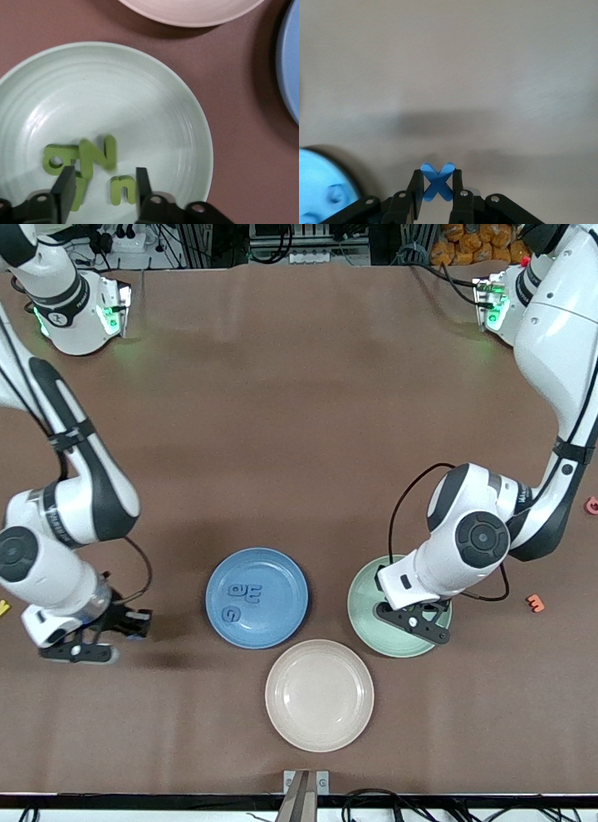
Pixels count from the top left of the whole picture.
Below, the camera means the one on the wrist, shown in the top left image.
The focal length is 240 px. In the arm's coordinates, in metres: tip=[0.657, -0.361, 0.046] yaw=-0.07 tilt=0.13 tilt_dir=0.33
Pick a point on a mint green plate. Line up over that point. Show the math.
Mint green plate: pixel (87, 88)
Where the gripper would land: (102, 166)
Offset right in the picture ≈ -0.011 m
Offset up in the picture ≈ 0.068 m
Picture right, in the arm's axes = (cos(yaw), sin(yaw)) = (cos(-0.07), sin(-0.07)) = (0.998, -0.070)
Picture up, in the arm's axes = (-sin(yaw), cos(yaw)) = (0.070, 0.998)
Move = offset right × picture right + offset up × picture up = -0.011 × (0.998, -0.070) + 0.068 × (0.070, 0.998) = (-0.006, 0.069) m
New position = tip + move = (0.657, -0.361) + (-0.006, 0.069) = (0.651, -0.292) m
Length of the move = √((-0.006)² + 0.069²) = 0.069 m
Already lined up (within 0.02 m)? 0.069 ≥ 0.02, so no
